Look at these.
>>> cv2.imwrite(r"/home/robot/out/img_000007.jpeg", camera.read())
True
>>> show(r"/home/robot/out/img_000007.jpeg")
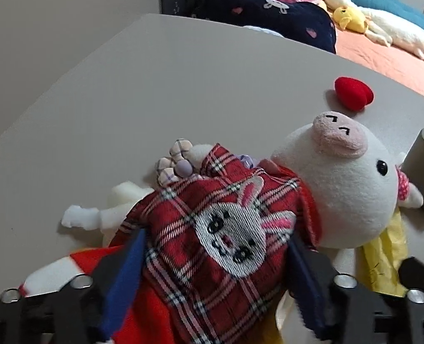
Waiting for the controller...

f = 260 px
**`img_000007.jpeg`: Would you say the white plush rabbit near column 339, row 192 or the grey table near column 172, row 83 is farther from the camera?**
the grey table

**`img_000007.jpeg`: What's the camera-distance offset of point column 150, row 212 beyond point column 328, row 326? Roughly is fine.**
55 mm

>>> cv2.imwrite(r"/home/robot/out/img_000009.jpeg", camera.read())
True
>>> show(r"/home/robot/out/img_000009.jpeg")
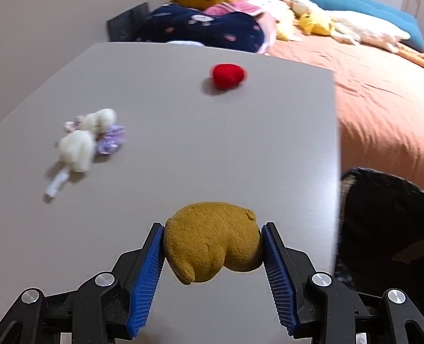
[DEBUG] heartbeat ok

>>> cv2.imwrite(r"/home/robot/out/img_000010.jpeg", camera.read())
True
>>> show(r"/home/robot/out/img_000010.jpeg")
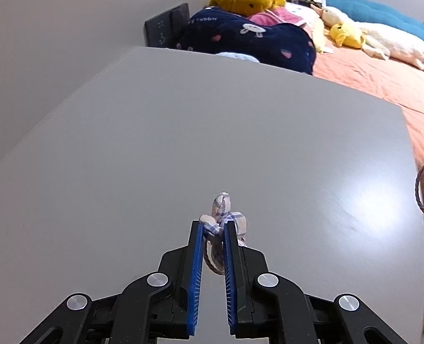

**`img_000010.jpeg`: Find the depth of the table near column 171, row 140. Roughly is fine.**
270 mm

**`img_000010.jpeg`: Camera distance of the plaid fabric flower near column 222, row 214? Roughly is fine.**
128 mm

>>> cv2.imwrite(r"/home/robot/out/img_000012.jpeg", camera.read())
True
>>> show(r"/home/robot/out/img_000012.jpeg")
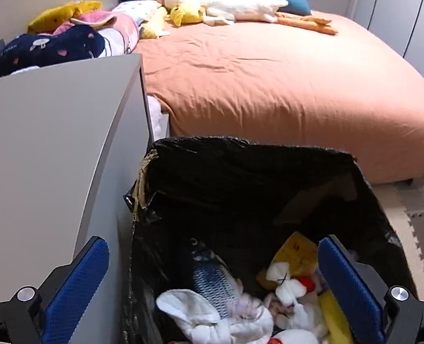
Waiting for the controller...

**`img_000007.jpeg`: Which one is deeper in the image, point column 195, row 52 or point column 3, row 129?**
point column 195, row 52

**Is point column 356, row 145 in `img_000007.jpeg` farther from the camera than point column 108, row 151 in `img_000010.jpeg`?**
no

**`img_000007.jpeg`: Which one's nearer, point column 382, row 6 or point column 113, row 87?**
point column 113, row 87

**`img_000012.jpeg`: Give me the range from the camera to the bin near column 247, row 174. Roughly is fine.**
372 mm

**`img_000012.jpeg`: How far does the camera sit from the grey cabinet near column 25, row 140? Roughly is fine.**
253 mm

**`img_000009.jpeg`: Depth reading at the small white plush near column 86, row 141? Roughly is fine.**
237 mm

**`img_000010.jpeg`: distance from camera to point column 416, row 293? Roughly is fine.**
153 mm

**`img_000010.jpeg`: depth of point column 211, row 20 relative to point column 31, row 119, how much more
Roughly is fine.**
196 mm

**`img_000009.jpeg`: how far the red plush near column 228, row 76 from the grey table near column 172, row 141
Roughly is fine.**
121 mm

